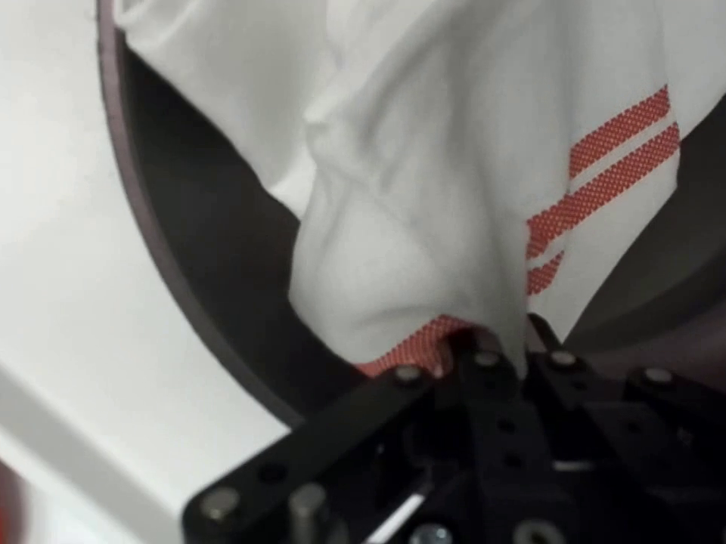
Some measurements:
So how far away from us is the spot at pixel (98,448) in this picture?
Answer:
27.5 cm.
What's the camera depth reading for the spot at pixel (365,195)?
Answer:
14.7 cm.
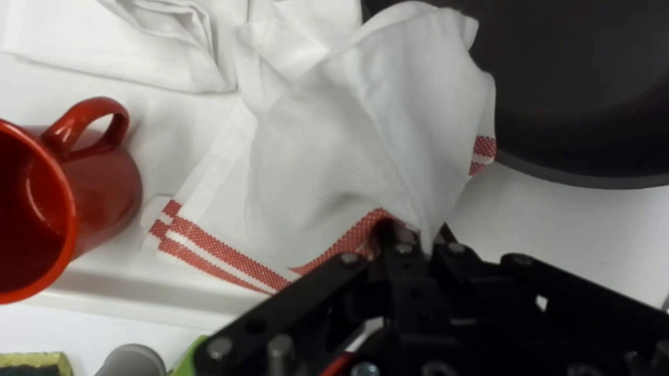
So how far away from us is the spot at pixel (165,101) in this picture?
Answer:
25.3 cm.
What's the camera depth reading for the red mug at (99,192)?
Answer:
20.5 cm.
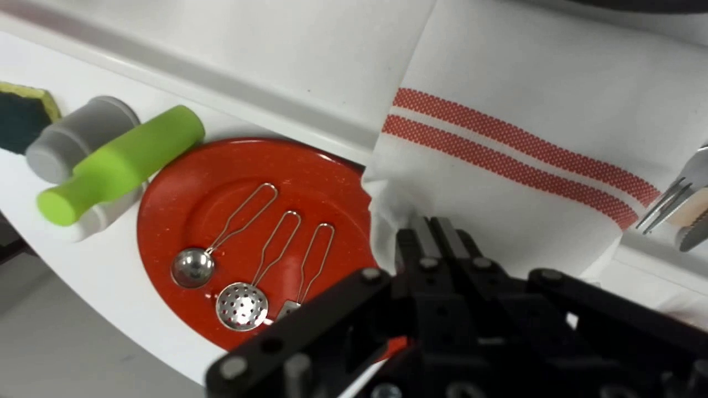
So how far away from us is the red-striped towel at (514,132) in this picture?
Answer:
17.9 cm.
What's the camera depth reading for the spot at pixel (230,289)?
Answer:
36.9 cm.
